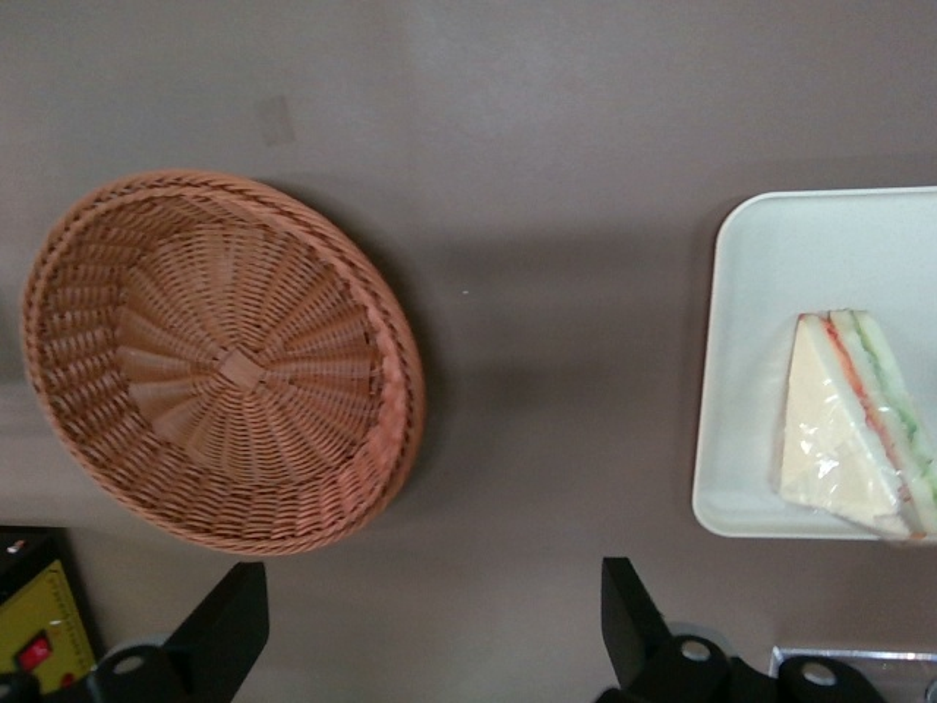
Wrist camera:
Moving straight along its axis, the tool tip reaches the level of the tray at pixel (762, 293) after 0.241 meters.
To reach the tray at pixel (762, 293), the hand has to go right.
